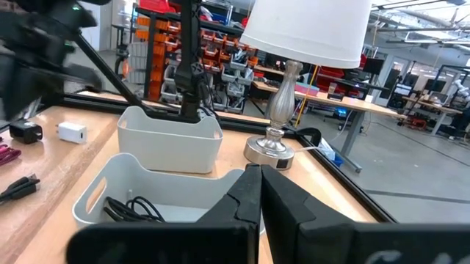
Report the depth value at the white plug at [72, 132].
46.8 centimetres or so.
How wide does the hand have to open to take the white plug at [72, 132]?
3.9 centimetres wide.
